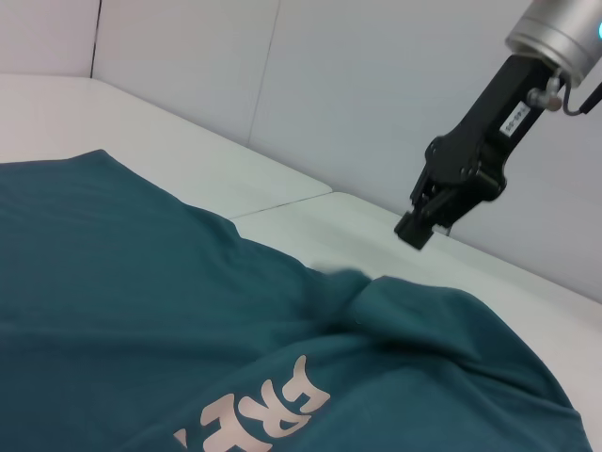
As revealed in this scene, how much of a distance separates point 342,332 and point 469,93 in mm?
467

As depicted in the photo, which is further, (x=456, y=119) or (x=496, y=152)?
(x=456, y=119)

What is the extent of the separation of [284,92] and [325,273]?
1.455 ft

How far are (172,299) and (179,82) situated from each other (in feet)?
2.249

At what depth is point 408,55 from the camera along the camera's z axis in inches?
32.92

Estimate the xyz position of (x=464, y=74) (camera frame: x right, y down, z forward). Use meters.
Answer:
(0.234, -0.215, 0.802)

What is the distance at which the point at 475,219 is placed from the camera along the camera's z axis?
82.8 cm

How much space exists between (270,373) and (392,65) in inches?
23.27

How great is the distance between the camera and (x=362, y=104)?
88.5 centimetres

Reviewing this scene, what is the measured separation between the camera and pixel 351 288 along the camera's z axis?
537mm

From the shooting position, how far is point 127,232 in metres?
0.566

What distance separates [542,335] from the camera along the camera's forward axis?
61.3 centimetres

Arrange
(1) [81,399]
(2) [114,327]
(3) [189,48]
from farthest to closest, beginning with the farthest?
(3) [189,48] > (2) [114,327] > (1) [81,399]

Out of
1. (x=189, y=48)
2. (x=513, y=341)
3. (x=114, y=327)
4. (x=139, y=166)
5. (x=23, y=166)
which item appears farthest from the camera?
(x=189, y=48)

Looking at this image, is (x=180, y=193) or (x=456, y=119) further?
(x=456, y=119)

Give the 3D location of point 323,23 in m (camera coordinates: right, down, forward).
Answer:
(0.043, -0.321, 0.896)

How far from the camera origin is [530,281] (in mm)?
761

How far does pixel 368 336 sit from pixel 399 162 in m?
0.447

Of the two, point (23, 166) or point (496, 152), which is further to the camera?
point (23, 166)

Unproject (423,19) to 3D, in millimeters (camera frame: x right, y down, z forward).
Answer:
(182, -297, 817)

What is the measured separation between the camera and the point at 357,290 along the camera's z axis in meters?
0.533

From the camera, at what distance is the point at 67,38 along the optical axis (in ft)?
3.539

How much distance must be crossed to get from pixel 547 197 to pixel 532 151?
2.55 inches
